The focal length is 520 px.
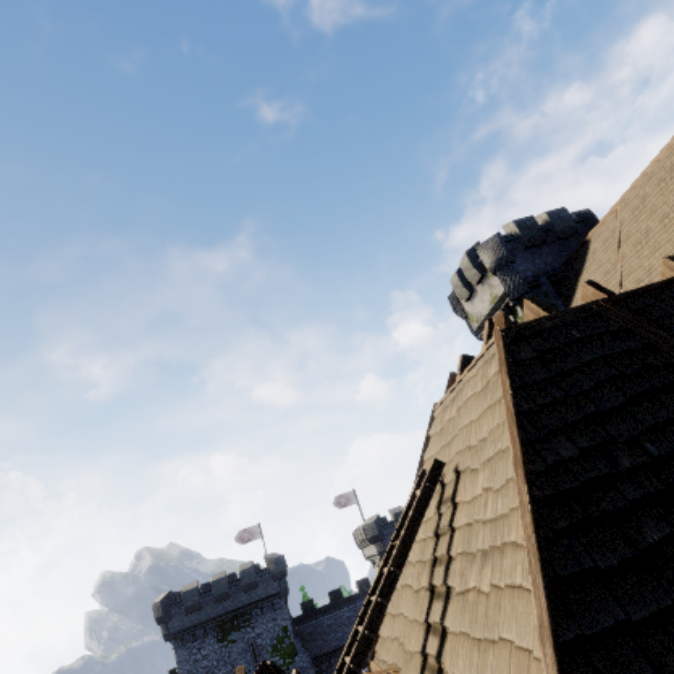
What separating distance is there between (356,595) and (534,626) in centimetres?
5608

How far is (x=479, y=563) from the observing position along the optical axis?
4936mm

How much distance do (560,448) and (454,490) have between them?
2.04 meters

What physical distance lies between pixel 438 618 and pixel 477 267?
2723cm

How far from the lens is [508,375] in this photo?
5.33m

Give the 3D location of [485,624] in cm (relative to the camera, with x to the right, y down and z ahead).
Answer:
(118, 229, 445)

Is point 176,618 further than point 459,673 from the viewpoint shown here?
Yes

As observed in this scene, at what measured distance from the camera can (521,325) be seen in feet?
19.8

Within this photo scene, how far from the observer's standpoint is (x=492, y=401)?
565 cm

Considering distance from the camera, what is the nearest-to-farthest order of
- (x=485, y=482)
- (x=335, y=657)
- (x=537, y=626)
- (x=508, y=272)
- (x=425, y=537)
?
(x=537, y=626), (x=485, y=482), (x=425, y=537), (x=508, y=272), (x=335, y=657)

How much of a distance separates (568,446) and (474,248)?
28510 millimetres

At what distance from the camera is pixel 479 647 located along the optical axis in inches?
179

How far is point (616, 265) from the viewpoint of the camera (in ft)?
77.0

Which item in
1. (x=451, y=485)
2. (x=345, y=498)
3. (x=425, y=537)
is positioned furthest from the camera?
(x=345, y=498)

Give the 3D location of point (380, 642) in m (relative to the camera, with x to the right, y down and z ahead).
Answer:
(0.66, 4.79, 8.68)

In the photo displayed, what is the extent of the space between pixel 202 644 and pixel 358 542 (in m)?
18.6

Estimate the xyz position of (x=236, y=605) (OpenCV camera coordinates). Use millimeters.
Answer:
(-8876, 23162, 47014)

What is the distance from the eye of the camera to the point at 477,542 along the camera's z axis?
5086mm

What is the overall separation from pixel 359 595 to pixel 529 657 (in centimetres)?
5600

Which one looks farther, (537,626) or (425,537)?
(425,537)

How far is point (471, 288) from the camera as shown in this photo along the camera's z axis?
32941 millimetres

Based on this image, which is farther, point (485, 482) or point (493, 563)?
point (485, 482)

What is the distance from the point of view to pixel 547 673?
3.24 meters
